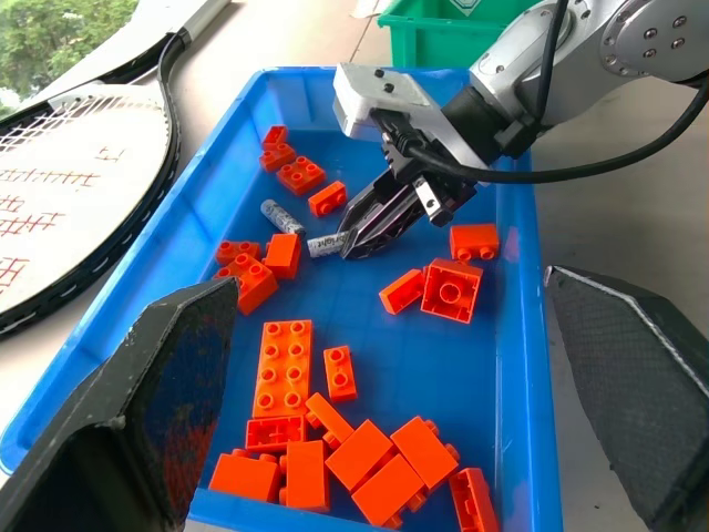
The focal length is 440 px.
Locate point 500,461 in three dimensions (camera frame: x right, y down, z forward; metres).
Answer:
(0.067, 0.092, 0.207)

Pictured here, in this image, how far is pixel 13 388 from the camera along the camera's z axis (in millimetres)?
280

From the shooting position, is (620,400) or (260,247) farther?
(260,247)

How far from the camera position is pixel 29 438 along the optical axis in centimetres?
19.3

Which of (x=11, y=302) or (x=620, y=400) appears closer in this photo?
(x=620, y=400)

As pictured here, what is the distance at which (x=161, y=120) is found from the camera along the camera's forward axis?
45.1 centimetres

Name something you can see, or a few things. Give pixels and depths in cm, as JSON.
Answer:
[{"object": "orange bricks", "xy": [286, 366], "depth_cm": 24.9}]

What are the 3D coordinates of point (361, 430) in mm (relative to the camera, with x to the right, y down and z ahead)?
(1, 79, 213)

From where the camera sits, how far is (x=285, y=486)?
0.21 m

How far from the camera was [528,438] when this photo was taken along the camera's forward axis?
6.44 inches

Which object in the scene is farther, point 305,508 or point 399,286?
point 399,286

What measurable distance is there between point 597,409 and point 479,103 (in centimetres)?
19.9

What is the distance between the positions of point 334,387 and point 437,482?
72mm

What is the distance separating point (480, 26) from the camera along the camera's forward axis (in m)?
0.35

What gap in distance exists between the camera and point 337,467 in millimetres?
204

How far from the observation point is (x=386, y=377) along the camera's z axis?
0.25 m

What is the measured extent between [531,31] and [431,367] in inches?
7.28

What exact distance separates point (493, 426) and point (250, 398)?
0.13m
